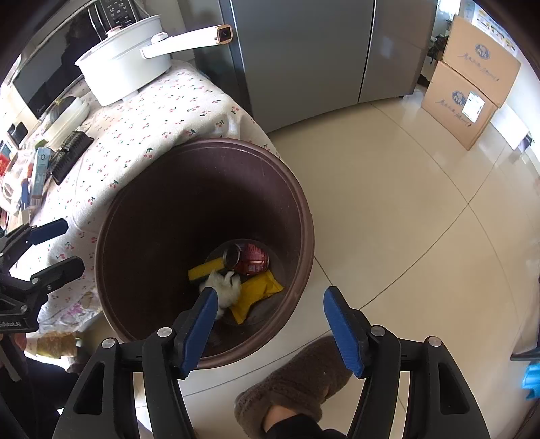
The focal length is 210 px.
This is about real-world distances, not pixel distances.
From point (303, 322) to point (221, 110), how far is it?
413mm

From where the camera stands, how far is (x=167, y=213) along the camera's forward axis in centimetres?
29.0

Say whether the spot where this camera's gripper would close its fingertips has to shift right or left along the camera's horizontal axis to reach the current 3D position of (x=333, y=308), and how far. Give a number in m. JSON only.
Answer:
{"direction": "right", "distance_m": 0.029}

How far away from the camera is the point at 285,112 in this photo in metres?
0.51

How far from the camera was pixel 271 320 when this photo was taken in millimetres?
154

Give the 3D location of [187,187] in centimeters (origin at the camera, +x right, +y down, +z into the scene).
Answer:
(-12.2, -7.4, 28.0)

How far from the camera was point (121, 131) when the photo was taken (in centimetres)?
24.0

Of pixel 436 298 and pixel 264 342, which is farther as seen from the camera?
pixel 436 298

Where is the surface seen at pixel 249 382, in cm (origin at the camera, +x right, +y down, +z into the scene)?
(-4.8, 31.8, 37.5)

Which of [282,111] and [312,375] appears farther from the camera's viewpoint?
[282,111]

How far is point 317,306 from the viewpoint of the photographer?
1.390 feet

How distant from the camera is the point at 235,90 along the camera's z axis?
1.494 feet

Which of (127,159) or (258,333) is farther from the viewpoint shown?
(127,159)

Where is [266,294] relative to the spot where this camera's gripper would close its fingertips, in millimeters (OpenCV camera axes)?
(-11, 83, 294)

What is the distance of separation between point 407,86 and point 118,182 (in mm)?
1074

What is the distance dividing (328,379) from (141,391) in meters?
0.48

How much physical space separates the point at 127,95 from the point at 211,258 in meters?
0.44

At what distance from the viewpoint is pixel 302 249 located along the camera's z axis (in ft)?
0.57

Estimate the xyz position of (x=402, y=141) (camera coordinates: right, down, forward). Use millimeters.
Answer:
(461, -337, 570)

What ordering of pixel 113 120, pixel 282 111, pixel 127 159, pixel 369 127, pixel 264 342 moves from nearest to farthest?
pixel 264 342 → pixel 127 159 → pixel 113 120 → pixel 282 111 → pixel 369 127

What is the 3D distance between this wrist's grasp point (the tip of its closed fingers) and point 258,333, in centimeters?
4.6

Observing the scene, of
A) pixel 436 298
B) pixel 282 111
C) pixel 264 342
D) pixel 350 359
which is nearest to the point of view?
pixel 350 359

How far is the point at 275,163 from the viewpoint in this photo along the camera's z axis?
0.681 ft

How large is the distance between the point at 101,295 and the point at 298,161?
1.788 feet

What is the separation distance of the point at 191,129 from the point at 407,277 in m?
0.53

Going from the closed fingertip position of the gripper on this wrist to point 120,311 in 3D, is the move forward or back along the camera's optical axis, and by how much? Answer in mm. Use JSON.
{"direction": "forward", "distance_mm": 49}

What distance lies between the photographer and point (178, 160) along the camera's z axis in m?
0.24
